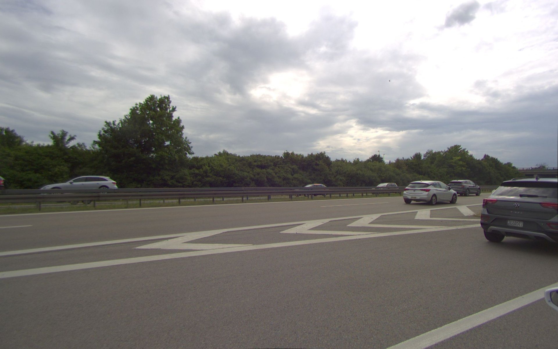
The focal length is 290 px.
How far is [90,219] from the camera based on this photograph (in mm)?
9094

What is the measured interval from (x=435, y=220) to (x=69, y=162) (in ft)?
111

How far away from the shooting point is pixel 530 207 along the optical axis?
541cm

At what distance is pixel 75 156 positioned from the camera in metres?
30.8

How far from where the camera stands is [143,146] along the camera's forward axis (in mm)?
34967

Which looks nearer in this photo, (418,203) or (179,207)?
(179,207)

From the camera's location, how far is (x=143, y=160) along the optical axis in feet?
115

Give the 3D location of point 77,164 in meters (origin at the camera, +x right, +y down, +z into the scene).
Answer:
(-22.32, -1.30, 31.41)

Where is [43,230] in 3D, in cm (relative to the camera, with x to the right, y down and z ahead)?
(-610, 133, 733)

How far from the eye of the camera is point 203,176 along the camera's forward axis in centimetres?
3598

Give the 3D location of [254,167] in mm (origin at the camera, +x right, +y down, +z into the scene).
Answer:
(-3898, -1228, 41525)

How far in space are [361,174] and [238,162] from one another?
82.8 feet

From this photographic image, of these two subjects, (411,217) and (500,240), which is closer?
(500,240)

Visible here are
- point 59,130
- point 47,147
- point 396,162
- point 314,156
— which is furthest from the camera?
point 396,162

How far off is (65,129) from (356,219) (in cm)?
3475

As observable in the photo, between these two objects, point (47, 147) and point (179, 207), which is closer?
point (179, 207)

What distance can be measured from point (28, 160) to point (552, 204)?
3726 cm

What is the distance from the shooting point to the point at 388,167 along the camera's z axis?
2587 inches

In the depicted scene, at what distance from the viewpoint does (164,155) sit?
3762cm

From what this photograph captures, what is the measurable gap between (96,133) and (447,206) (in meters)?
35.4

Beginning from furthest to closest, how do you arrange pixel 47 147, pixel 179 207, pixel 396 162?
pixel 396 162
pixel 47 147
pixel 179 207

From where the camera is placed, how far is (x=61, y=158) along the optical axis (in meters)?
29.2

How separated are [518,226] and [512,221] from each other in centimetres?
13
